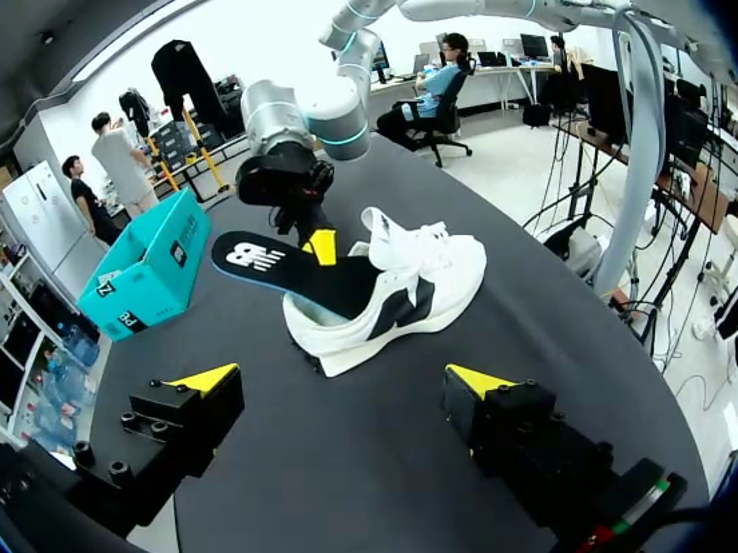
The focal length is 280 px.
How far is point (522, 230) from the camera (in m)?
0.435
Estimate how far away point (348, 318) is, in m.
0.310
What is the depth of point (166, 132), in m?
2.240
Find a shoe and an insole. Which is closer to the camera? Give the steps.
Shoe: pixel (431, 269), depth ≈ 34.4 cm
Insole: pixel (253, 257), depth ≈ 30.4 cm
Compare the depths: 30.4 < 34.4
Closer to the camera: insole
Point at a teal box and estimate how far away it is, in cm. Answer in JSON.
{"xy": [157, 253], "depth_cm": 50.7}
